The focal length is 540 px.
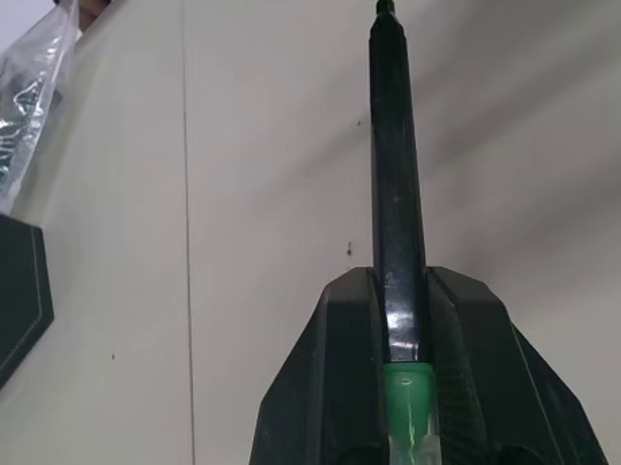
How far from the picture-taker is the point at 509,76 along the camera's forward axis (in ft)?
0.625

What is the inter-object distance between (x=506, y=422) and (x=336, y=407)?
0.020 meters

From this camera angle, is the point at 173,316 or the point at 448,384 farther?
the point at 173,316

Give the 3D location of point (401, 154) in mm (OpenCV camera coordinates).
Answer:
(18, -16, 106)

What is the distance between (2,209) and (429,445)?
0.482 metres

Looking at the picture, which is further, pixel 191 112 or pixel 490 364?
pixel 191 112

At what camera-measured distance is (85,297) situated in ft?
1.259

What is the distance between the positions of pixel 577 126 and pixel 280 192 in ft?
0.471

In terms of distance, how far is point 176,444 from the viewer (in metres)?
0.253

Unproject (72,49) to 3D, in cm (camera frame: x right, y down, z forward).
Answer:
(-24.4, -18.9, 56.7)

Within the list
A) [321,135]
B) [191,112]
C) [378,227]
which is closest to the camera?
[378,227]

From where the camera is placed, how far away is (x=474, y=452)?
60mm

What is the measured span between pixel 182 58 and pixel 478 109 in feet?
0.975

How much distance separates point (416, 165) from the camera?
10.6cm

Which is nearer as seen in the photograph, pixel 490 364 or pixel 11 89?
pixel 490 364

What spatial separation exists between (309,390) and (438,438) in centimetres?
2.7

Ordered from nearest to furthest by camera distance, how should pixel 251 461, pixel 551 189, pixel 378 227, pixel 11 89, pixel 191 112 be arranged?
pixel 251 461 → pixel 378 227 → pixel 551 189 → pixel 191 112 → pixel 11 89

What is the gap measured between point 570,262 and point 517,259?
0.016 meters

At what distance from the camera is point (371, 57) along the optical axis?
12.0 centimetres

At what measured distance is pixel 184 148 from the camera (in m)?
0.362

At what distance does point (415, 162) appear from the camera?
106mm

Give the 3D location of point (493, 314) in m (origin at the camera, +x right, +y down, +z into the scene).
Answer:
(0.026, 0.012, 0.073)

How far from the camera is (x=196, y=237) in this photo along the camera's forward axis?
1.008 ft
